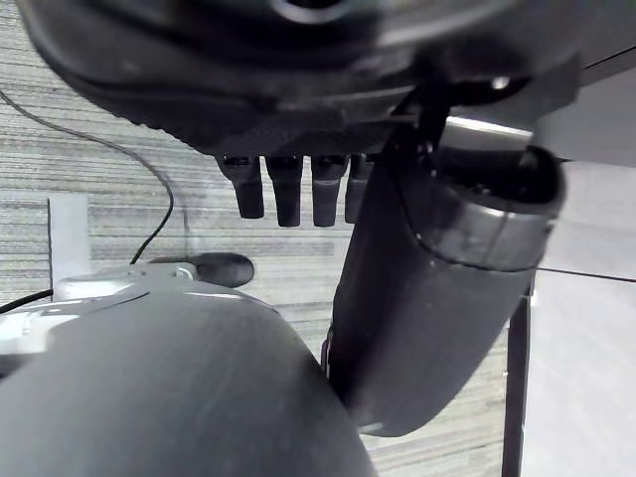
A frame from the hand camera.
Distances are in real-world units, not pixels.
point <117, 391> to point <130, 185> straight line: 23.6 inches.
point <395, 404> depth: 3.2 inches.
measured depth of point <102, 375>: 3.0 inches.
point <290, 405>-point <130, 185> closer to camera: Point <290, 405>.
